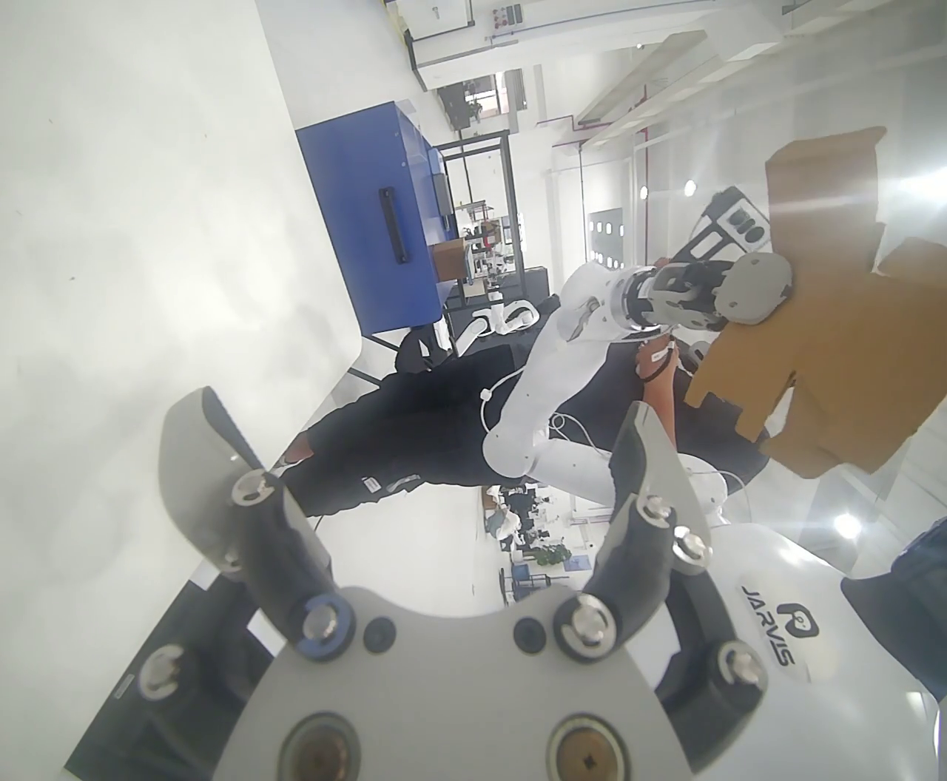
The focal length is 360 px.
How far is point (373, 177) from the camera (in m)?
0.649
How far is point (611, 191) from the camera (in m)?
6.706
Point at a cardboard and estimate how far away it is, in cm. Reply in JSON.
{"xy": [448, 253], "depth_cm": 81.9}
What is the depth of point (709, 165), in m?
4.956
